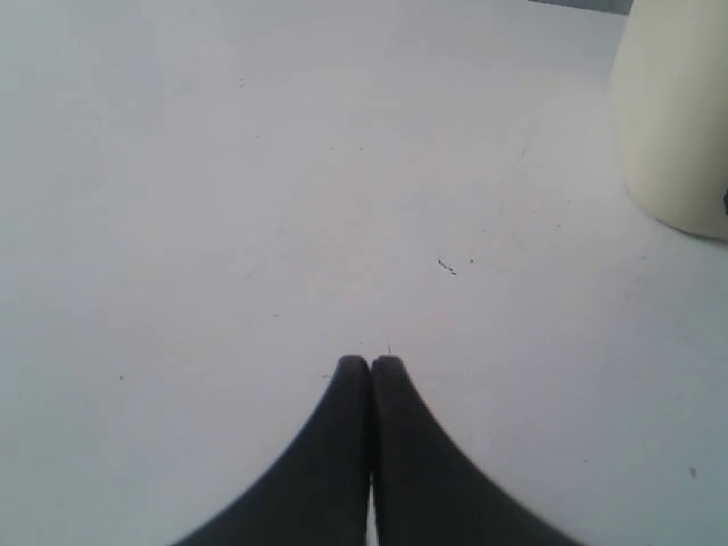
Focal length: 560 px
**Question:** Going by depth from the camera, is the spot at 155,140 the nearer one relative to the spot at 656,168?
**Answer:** No

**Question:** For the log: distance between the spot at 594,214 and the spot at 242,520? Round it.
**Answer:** It comes to 14 inches.

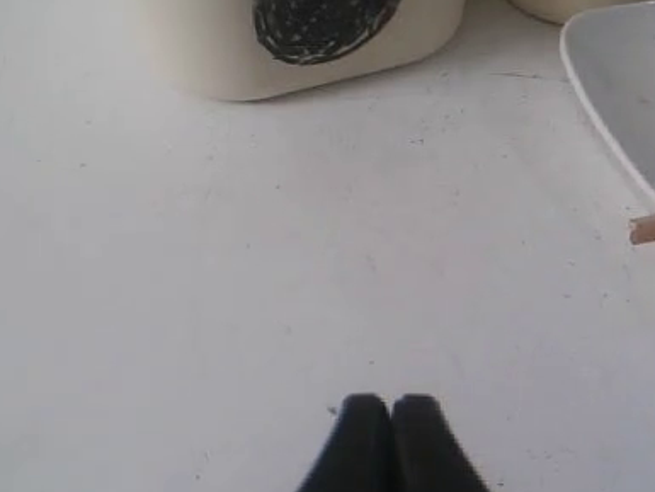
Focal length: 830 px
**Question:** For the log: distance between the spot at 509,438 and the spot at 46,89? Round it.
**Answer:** It comes to 10 inches.

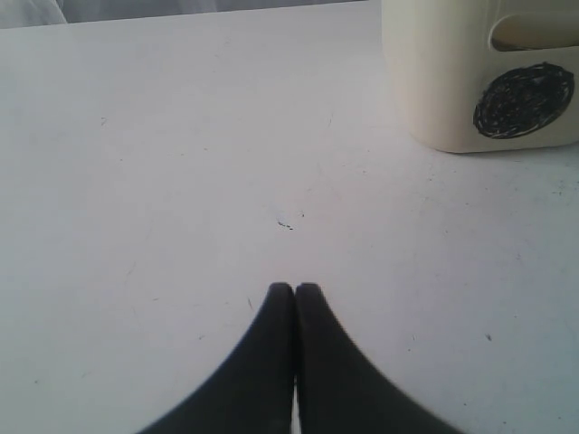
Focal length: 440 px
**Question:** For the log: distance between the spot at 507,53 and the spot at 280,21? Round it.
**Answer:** It comes to 16 inches.

